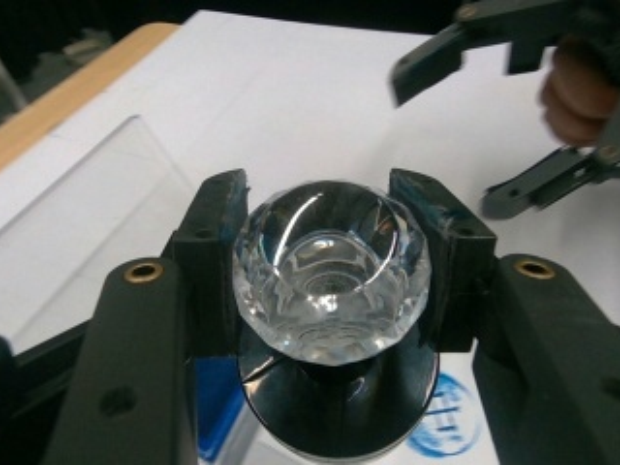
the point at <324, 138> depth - 14.4 in.
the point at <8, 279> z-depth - 7.7 in.
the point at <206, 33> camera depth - 20.1 in.
